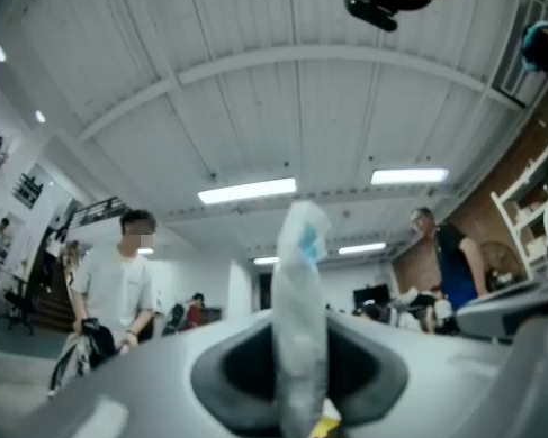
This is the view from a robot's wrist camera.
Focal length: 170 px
- Not the pixel distance, the real one: how far is pixel (144, 191) from pixel (231, 271)?
- 2.25 m
- Order pixel (201, 245) and pixel (319, 126) by distance to the camera: which is closest?
- pixel (319, 126)
- Pixel (396, 209) and pixel (374, 128): which one is nearer to the camera?
- pixel (374, 128)
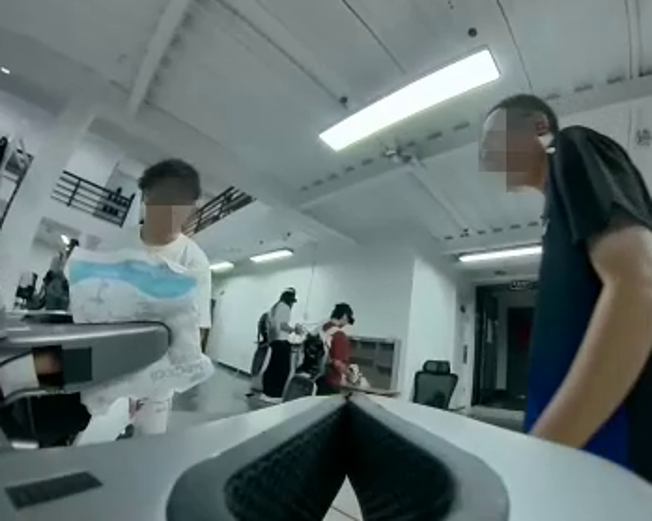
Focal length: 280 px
- Not the pixel distance, the real one: how far is pixel (374, 355) from pixel (454, 168)?
- 2.23 m
- Order pixel (374, 355) and pixel (354, 99) by distance to the camera: which is closest?
- pixel (354, 99)
- Pixel (454, 168) and pixel (339, 251): which one is nearer to the camera?
- pixel (454, 168)
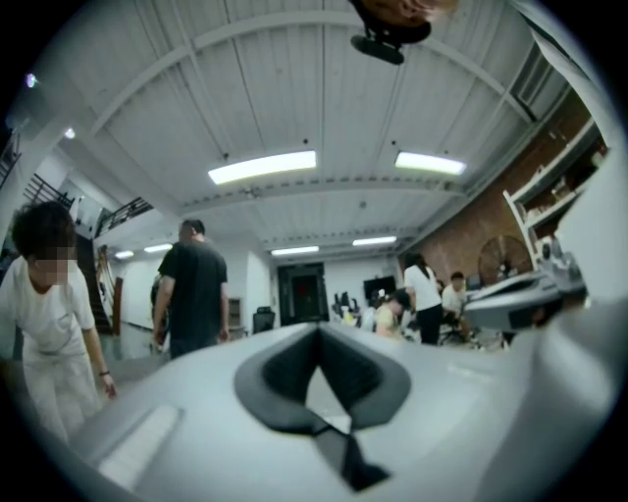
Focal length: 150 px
- Not the pixel distance, the real one: how far is pixel (261, 185) from pixel (433, 229)?
- 4.20 m
- Order pixel (365, 139) and pixel (261, 185) by distance to the camera: which is closest?
- pixel (365, 139)
- Pixel (363, 289) and pixel (237, 196): which one is nearer to the camera?
- pixel (237, 196)
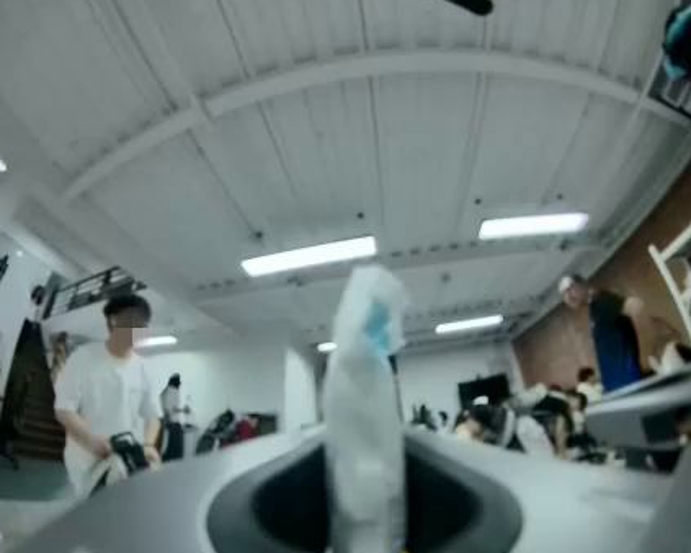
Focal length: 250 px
- Not the pixel distance, the real one: how far is pixel (554, 115) from pixel (487, 289)?
- 2.74 m
- Order pixel (347, 84) and pixel (361, 216) by distance to the camera: which is closest?
- pixel (347, 84)
- Pixel (507, 175) and pixel (517, 247): which one is nearer to the camera?
- pixel (507, 175)
